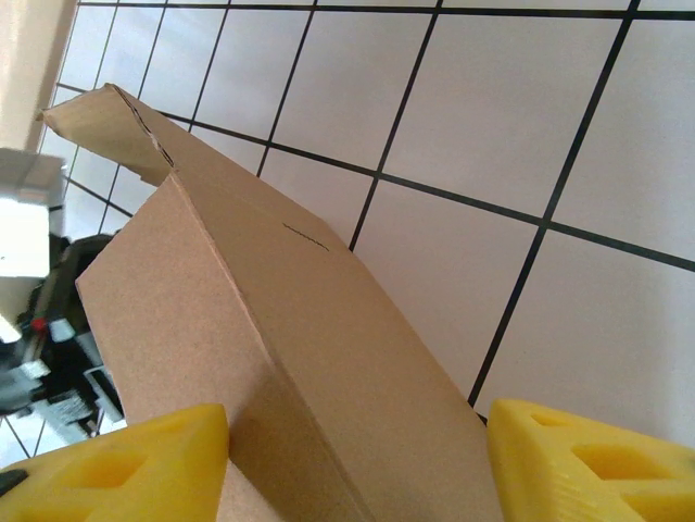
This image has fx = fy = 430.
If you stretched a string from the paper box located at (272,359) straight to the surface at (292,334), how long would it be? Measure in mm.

16 millimetres

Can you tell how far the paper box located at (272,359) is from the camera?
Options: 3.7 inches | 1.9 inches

3.7 inches

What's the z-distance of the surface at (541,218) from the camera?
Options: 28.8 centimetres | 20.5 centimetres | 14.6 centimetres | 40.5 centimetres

20.5 centimetres

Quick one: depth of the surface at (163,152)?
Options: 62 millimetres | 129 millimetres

129 millimetres

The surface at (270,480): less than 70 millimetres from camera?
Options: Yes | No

No

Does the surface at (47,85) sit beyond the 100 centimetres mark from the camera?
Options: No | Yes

No

